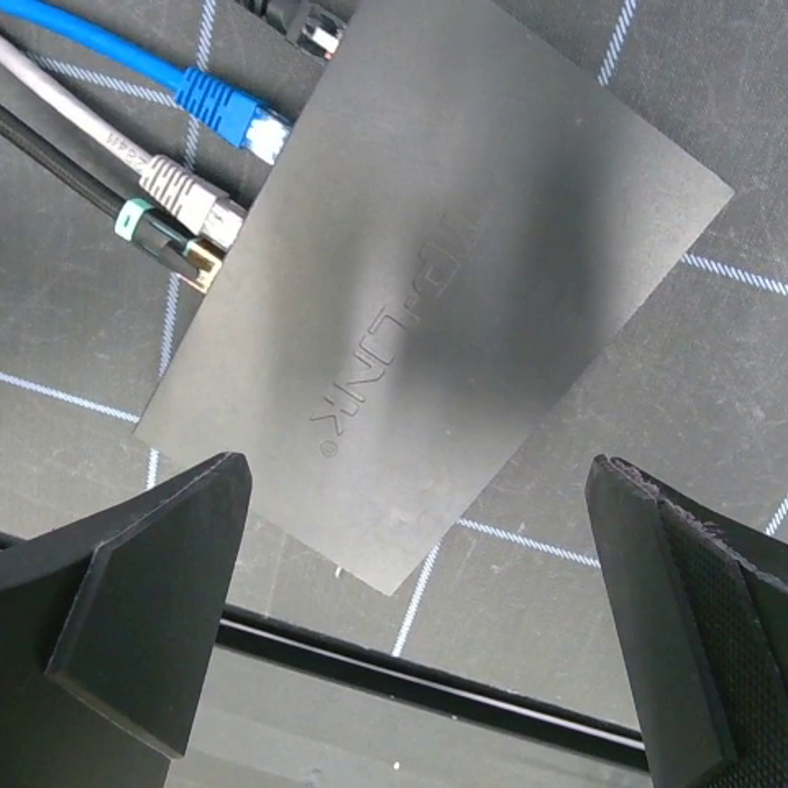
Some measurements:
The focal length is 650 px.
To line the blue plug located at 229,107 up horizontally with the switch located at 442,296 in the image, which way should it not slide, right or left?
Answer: Left
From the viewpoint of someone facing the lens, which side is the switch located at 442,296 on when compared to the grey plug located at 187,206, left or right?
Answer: Left
